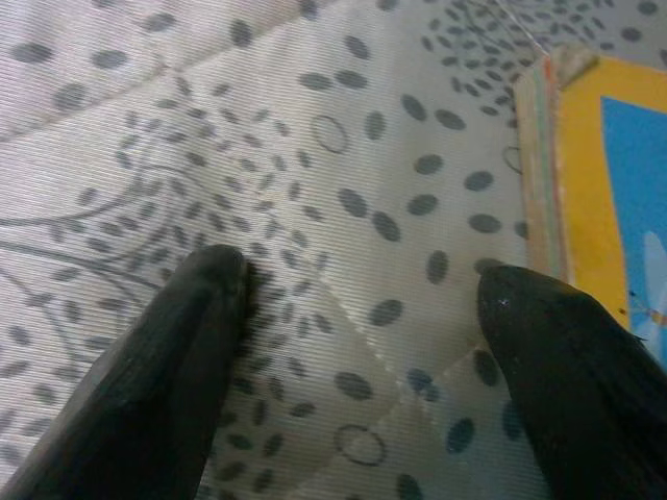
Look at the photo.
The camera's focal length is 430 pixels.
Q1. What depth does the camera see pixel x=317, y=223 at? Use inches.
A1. That's 4.0 in.

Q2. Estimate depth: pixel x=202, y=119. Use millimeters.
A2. Its depth is about 111 mm.

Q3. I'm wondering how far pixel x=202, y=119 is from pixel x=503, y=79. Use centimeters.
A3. They're about 8.9 cm apart.

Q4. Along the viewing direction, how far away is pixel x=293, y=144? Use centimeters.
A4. The camera is 10.8 cm from pixel x=293, y=144.

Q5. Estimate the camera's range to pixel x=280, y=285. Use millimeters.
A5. 99 mm, roughly.

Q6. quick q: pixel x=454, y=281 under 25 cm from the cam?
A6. Yes

